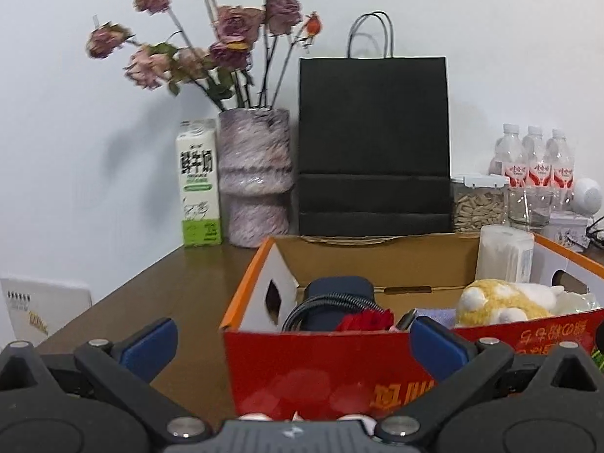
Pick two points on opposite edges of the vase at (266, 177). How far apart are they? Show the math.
Real size ≈ 13.0 cm
Endpoints: (219, 177), (293, 177)
Size in pixels = 293 - 219 = 74 px
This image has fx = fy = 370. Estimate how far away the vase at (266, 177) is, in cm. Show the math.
Distance from the camera = focal length · real size / size in pixels = 370 · 13.0 / 74 = 65.0 cm
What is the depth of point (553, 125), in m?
0.625
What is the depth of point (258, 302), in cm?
28.0
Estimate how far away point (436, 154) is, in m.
0.571
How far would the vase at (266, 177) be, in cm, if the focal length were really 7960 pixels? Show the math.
Distance from the camera = focal length · real size / size in pixels = 7960 · 13.0 / 74 = 1398.4 cm
